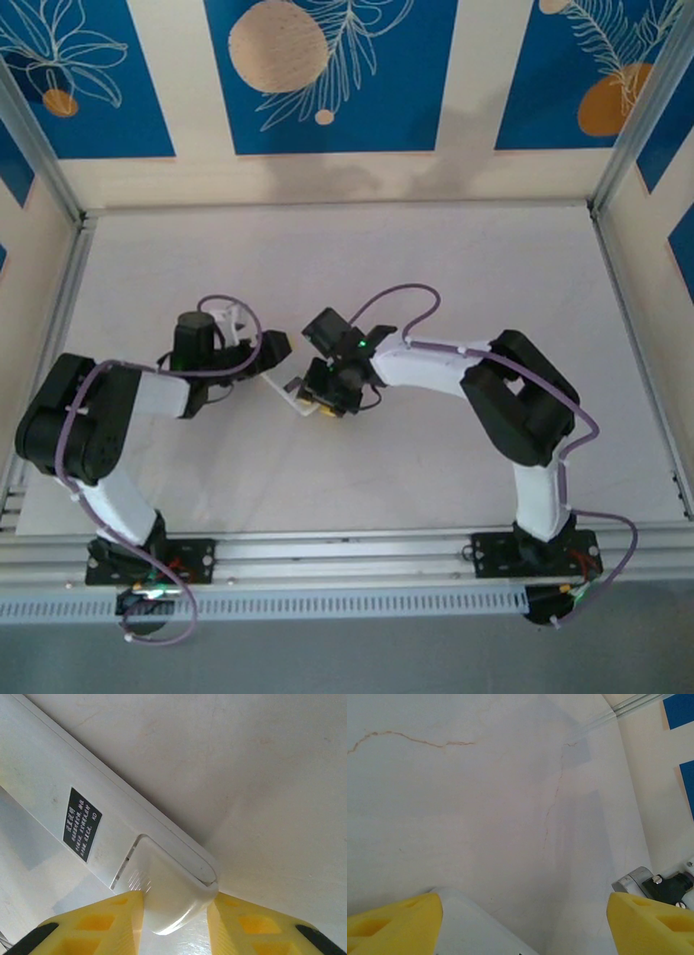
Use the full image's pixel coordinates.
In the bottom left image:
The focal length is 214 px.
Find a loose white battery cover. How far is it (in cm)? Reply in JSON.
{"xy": [173, 895], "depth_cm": 8.1}
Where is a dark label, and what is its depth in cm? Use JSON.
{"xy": [81, 824], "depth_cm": 9.2}
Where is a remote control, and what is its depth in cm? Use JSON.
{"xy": [124, 819], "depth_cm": 8.1}
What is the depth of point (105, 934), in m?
0.058
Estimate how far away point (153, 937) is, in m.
0.148
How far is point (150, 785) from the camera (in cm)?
8.9
